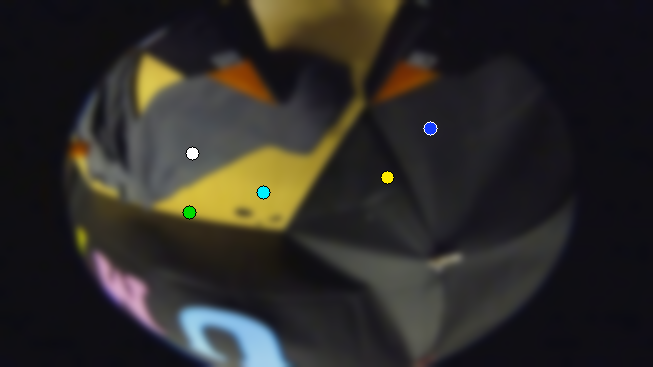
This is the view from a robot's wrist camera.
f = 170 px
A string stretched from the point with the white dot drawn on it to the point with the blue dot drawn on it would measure 60.6 centimetres.
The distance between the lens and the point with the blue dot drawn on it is 43.9 centimetres.
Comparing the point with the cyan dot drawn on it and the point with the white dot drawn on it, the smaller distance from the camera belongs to the point with the white dot drawn on it.
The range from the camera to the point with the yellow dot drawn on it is 56.7 centimetres.
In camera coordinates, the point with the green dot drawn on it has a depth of 43.6 centimetres.
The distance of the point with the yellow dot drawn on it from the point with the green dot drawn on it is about 69.7 centimetres.
